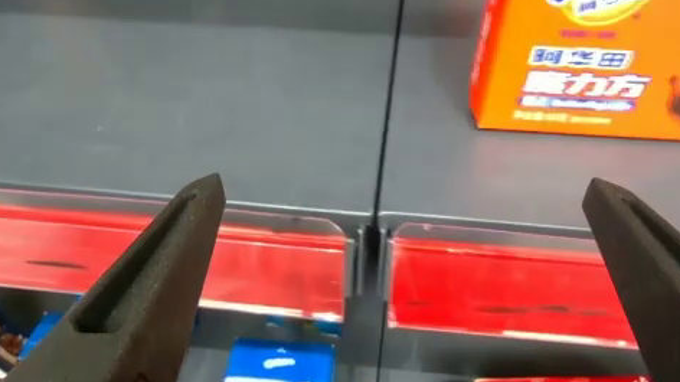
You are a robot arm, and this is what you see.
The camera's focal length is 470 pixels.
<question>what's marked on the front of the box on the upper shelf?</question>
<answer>white chinese characters</answer>
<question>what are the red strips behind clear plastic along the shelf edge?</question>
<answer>they look like shelf label strips in clear holders.</answer>
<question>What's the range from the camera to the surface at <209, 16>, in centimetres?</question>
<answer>about 29.0 cm</answer>
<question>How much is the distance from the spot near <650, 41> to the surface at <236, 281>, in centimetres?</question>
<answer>about 19.6 cm</answer>
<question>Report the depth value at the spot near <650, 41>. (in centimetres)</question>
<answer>about 17.6 cm</answer>
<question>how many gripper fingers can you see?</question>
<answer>there are two gripper fingers.</answer>
